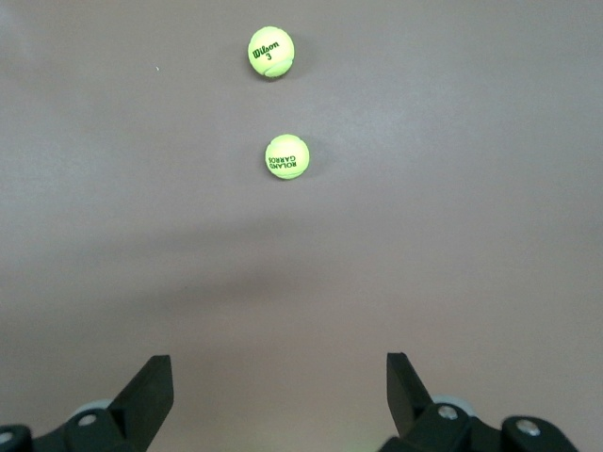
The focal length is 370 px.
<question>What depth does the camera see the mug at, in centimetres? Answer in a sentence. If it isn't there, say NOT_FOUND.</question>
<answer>NOT_FOUND</answer>
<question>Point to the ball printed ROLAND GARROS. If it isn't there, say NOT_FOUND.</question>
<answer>(287, 157)</answer>
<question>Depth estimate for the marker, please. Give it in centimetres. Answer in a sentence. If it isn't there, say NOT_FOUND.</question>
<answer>NOT_FOUND</answer>
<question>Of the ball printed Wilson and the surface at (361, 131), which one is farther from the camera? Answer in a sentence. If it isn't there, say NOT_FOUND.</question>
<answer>Comparing the surface at (361, 131) with the ball printed Wilson, the object at greater depth is the surface at (361, 131).</answer>
